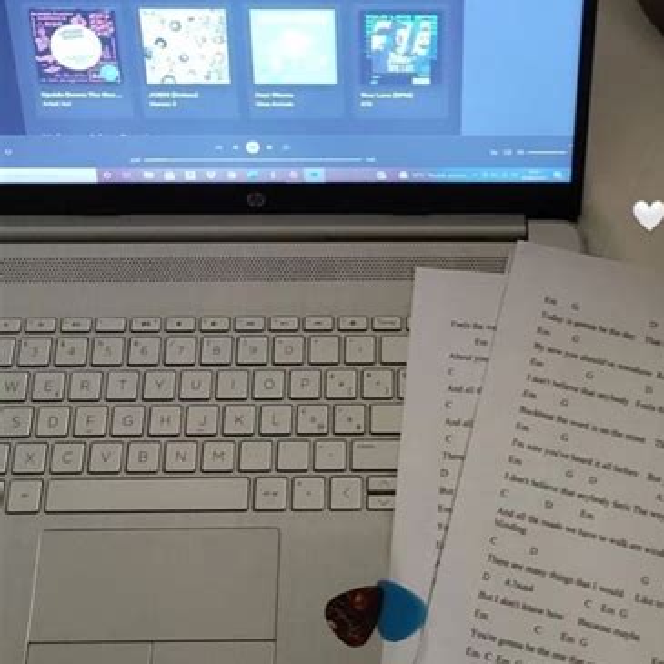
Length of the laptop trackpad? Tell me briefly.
Along its longest axis, the laptop trackpad measures 109 mm.
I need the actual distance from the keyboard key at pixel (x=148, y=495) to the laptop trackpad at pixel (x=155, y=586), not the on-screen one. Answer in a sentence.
As the crow flies, the keyboard key at pixel (x=148, y=495) to the laptop trackpad at pixel (x=155, y=586) is 45 mm.
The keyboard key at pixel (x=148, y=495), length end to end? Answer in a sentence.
In the real world, the longest dimension of the keyboard key at pixel (x=148, y=495) is about 98 mm.
